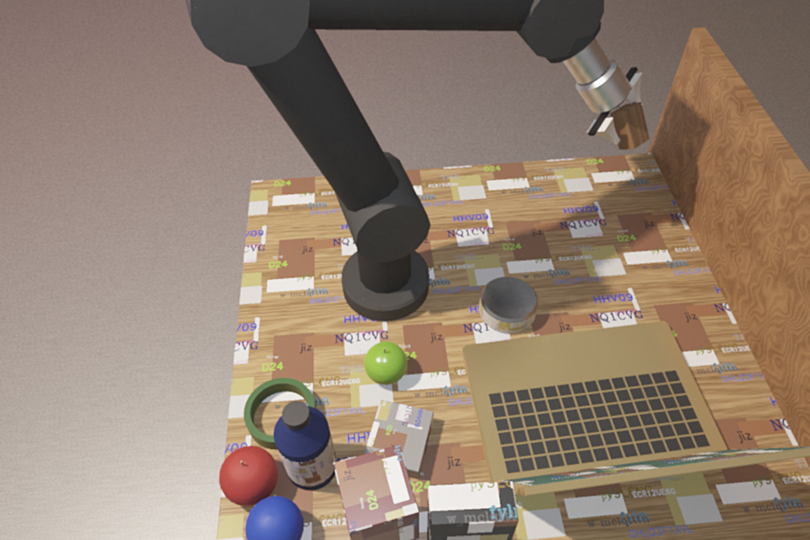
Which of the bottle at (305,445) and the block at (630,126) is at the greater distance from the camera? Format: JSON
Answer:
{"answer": "block"}
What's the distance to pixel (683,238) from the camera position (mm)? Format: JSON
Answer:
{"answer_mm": 1053}
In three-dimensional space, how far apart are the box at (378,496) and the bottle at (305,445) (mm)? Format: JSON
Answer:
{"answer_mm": 132}
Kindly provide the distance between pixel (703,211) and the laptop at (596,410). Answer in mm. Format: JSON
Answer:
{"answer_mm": 396}
